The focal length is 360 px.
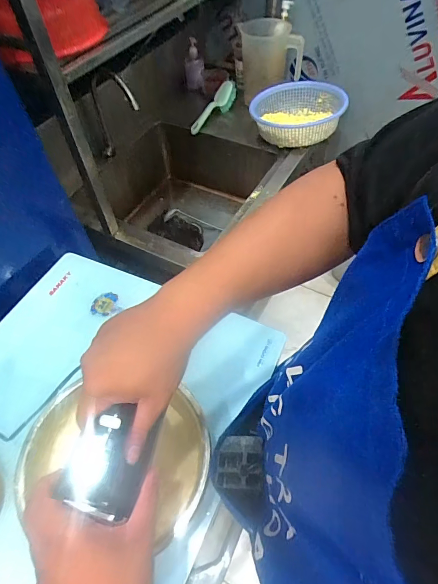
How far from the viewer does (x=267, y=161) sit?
3.748 feet

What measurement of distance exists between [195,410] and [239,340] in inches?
7.51

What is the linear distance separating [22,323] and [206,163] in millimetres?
885

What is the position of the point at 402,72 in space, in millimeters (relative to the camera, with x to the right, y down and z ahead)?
(638, -763, 1246)

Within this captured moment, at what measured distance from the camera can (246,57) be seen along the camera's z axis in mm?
1317

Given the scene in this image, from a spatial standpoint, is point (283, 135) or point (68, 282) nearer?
point (68, 282)

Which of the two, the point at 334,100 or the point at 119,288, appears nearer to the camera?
the point at 119,288

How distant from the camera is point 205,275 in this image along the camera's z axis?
0.342 meters

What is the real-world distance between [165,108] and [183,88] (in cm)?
9.8

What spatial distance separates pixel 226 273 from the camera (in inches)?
13.75

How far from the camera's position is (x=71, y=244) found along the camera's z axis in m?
0.889

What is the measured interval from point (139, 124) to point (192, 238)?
0.411 metres

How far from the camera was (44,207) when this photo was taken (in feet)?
2.694

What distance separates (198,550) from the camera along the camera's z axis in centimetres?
51.0

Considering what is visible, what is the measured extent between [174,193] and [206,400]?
3.435 ft

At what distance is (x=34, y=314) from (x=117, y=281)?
18.0cm

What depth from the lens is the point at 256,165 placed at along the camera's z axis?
1.157 metres

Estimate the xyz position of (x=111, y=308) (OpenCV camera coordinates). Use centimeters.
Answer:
(-21.9, 3.3, 73.2)

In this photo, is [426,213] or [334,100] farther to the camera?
[334,100]

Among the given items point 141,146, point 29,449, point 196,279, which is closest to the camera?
point 196,279

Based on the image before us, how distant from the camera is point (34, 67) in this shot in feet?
2.172

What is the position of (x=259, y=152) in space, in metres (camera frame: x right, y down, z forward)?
(0.129, -0.441, 1.133)

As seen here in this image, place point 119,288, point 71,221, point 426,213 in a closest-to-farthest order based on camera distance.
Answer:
1. point 426,213
2. point 119,288
3. point 71,221
